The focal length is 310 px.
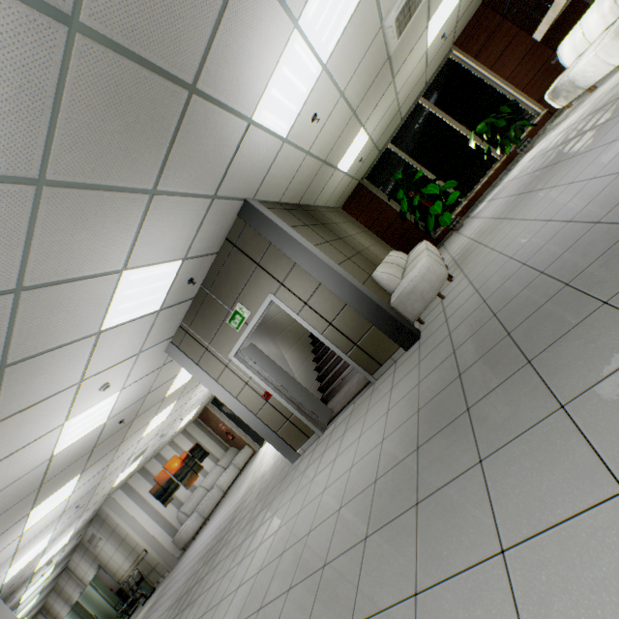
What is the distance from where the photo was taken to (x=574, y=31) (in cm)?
618

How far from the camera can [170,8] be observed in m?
2.10

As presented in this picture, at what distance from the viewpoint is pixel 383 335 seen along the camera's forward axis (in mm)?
4586

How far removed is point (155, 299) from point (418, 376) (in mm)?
3702

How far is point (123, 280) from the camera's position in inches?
142

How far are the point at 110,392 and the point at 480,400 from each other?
567cm

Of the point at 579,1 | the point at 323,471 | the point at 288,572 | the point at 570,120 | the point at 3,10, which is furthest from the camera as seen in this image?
the point at 579,1

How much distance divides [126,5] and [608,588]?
346 centimetres

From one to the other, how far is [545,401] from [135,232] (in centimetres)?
371

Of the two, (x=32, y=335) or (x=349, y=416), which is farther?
(x=349, y=416)

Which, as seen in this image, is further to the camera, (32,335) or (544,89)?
(544,89)

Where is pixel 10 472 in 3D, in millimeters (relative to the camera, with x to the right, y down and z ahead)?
(-4262, 2320, 4406)

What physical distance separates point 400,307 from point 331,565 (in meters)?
3.39

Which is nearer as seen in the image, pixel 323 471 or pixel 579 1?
pixel 323 471

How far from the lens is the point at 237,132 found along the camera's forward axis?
3.51m

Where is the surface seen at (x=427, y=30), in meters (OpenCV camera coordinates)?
(2.36, -5.55, 6.15)

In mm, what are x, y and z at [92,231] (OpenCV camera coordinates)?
(-1962, -704, 2797)

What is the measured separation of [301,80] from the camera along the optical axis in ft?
12.6

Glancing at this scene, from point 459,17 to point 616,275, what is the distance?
8680mm

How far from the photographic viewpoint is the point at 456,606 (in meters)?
1.23

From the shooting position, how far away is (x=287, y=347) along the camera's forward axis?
823 cm

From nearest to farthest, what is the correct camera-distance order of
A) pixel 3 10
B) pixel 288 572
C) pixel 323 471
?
pixel 3 10 < pixel 288 572 < pixel 323 471

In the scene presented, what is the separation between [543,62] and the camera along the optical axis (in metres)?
7.74
